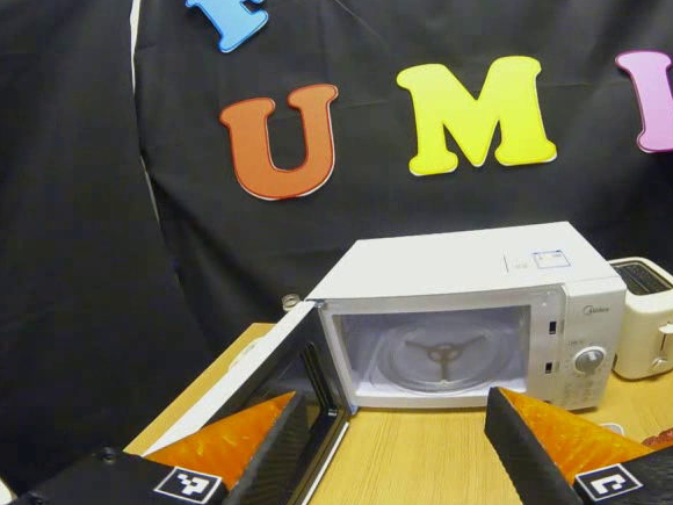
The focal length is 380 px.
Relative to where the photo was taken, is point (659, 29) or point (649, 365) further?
point (659, 29)

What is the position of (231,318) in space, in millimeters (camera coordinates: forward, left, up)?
(1015, 303, -212)

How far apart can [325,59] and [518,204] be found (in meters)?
0.60

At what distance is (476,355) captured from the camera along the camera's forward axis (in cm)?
54.7

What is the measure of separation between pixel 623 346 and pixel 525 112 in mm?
597

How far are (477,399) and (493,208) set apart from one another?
0.50 m

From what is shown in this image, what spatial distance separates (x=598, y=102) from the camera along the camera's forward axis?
0.62 metres

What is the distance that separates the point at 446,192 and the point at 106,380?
3.341 feet

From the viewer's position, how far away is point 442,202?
805 millimetres

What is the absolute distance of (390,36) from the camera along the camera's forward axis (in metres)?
0.72

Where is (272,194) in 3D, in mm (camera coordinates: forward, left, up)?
(883, 159, 157)

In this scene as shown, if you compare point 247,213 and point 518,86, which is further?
point 247,213

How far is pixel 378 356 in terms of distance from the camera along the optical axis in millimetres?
618

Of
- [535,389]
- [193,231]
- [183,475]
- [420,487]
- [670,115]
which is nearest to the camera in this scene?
[183,475]

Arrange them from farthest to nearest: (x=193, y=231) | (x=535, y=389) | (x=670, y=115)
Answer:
(x=193, y=231)
(x=670, y=115)
(x=535, y=389)

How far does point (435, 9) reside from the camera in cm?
67.2

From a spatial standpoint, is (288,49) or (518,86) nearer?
(518,86)

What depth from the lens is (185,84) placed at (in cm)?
84.5

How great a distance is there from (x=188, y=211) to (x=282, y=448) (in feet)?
2.98

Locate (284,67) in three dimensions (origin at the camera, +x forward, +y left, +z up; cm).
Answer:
(80.0, 14.5, 50.4)

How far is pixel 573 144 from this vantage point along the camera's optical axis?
674 millimetres

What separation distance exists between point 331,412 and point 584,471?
1.568 ft

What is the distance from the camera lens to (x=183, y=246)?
96.3 centimetres
